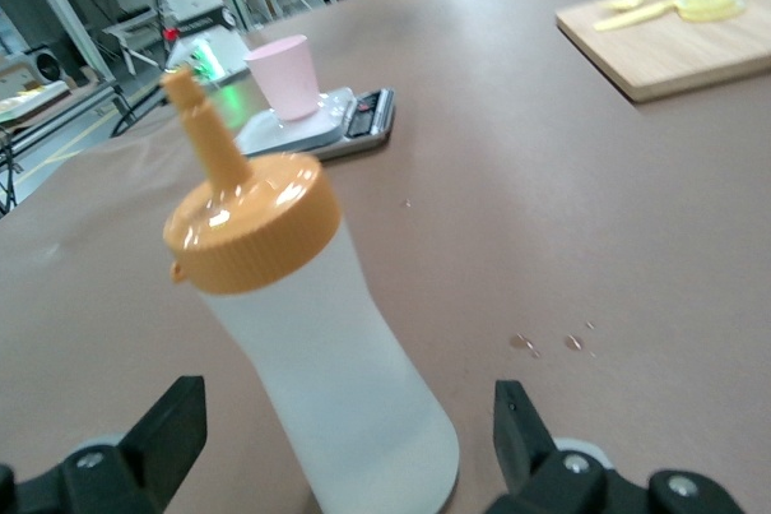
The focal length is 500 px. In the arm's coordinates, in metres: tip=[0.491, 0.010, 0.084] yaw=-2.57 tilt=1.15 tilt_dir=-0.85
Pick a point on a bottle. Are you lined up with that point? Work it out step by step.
Bottle: at (258, 236)
Going straight down, the gripper lands at: (354, 389)
Gap right in the picture ≈ -0.004 m
Gap up in the picture ≈ 0.003 m
Picture right, in the arm's axes = (cos(yaw), sin(yaw)) = (cos(-2.57), sin(-2.57)) = (-0.841, -0.541)
Picture up, in the arm's axes = (-sin(yaw), cos(yaw)) = (0.541, -0.841)
Move = gap right × picture right + gap up × picture up = -0.004 × (-0.841, -0.541) + 0.003 × (0.541, -0.841) = (0.005, 0.000) m
New position = tip + move = (0.491, 0.010) + (0.005, 0.000) = (0.496, 0.010) m
Distance to move = √(0.005² + 0.000²) = 0.005 m
Lined up (within 0.02 m)? 0.005 < 0.02, so yes
